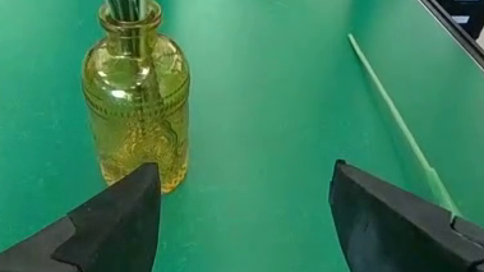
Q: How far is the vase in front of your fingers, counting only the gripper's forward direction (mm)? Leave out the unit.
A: 122
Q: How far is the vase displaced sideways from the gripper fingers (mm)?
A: left by 52
